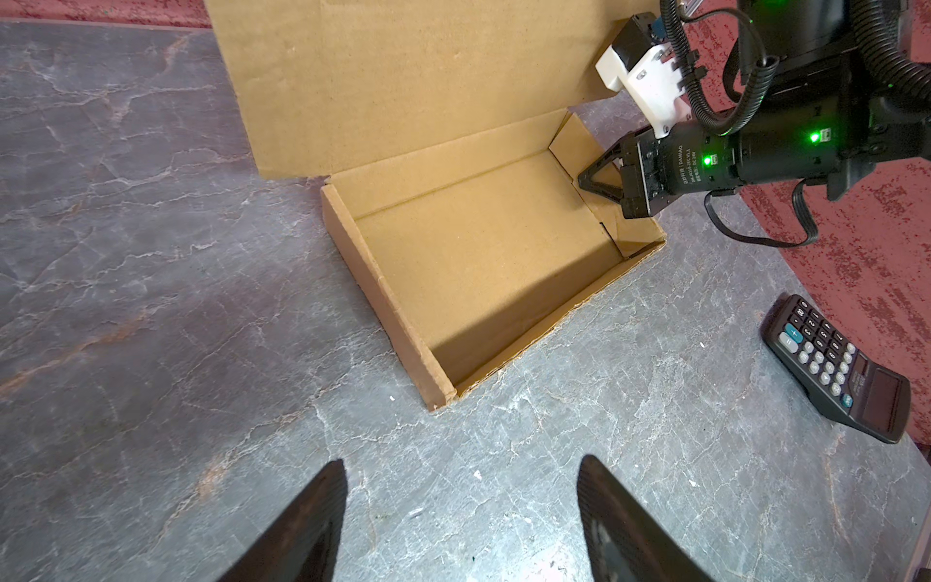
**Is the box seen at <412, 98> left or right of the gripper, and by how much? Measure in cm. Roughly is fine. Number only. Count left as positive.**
3

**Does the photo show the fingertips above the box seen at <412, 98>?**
no

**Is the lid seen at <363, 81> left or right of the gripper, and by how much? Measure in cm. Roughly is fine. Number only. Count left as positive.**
5

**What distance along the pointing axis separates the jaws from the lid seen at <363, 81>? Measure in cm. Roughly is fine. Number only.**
14

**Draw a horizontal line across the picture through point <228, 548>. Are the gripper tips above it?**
yes

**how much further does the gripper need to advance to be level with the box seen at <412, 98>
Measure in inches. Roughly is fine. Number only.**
7

